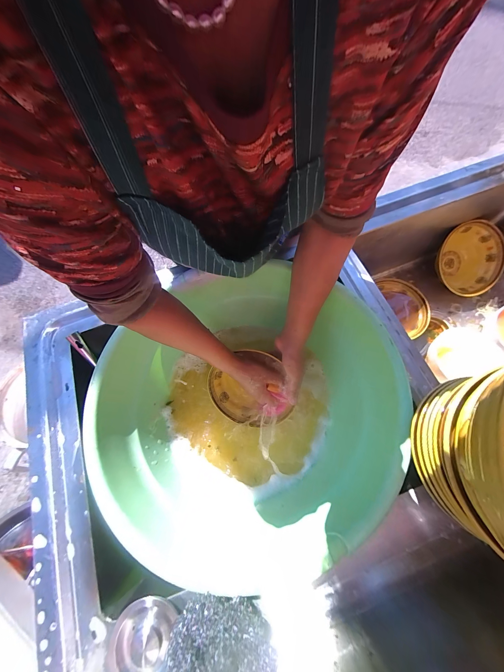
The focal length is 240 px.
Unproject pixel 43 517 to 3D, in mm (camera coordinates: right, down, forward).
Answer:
(-285, 248, 322)

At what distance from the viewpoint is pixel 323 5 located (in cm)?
12.6

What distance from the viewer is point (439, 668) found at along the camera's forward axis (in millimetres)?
213

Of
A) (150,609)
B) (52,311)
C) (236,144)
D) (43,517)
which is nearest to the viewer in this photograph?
(236,144)

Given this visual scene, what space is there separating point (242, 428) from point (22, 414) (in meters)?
0.736

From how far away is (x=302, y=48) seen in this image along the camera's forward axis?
0.139 metres

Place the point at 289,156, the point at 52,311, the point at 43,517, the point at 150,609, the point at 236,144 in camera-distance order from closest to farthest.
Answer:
the point at 236,144 → the point at 289,156 → the point at 150,609 → the point at 43,517 → the point at 52,311

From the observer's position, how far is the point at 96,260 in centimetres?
21.0

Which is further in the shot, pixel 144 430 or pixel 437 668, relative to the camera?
pixel 144 430

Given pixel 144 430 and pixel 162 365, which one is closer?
pixel 144 430

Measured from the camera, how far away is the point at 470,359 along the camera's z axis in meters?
0.594

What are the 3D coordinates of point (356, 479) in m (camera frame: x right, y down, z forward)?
(0.150, 0.205, 0.336)

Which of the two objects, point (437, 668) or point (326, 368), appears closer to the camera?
point (437, 668)

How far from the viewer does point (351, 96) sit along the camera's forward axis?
6.32 inches

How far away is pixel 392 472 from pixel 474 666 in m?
0.151

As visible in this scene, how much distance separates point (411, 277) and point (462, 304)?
0.149 meters

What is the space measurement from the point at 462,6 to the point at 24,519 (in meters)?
0.861

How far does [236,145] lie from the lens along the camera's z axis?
0.156 meters

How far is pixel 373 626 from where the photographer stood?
25.5 centimetres

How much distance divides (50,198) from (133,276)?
0.369ft

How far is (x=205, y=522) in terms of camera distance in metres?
0.428

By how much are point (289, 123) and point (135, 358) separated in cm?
40.2

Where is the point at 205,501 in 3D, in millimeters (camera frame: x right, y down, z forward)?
(-89, 314, 447)
